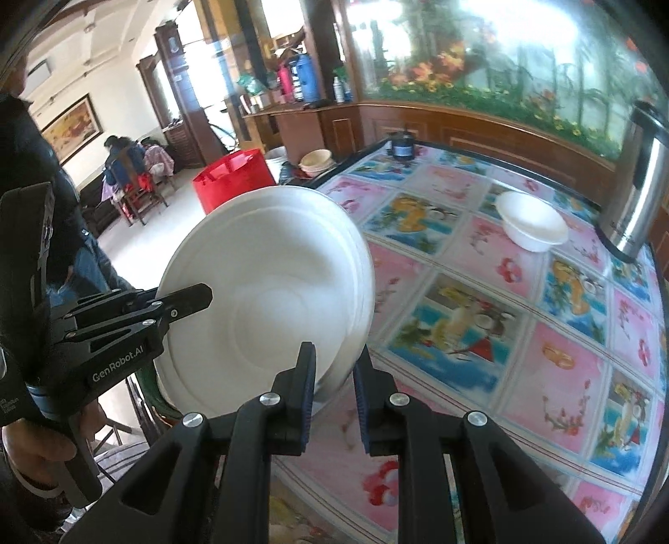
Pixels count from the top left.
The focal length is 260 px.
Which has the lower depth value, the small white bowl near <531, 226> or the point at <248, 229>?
I'd say the point at <248, 229>.
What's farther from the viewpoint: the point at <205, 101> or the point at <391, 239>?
The point at <205, 101> sits farther back.
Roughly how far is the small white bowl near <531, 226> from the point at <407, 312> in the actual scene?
Around 25.9 centimeters.
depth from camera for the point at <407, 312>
That's 28.1 centimeters.
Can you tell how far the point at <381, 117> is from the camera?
Maybe 118.5 centimeters.
